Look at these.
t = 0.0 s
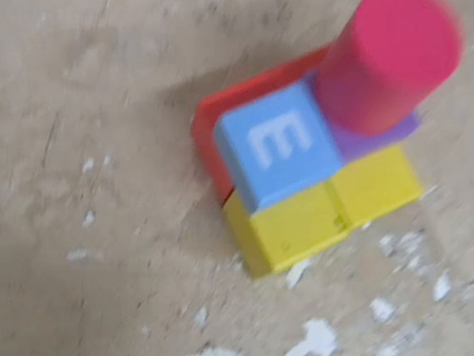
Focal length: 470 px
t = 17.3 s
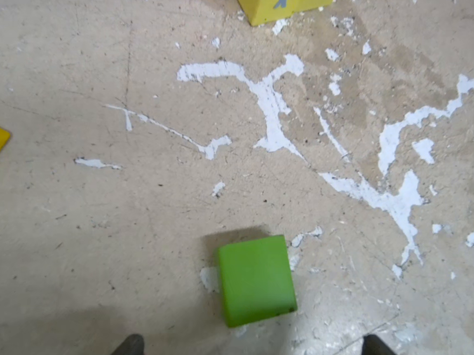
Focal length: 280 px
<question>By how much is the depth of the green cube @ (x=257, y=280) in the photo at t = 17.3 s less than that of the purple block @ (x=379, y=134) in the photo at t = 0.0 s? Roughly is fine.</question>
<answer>36 mm</answer>
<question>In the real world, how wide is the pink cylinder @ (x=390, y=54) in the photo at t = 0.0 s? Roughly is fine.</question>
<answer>27 mm</answer>
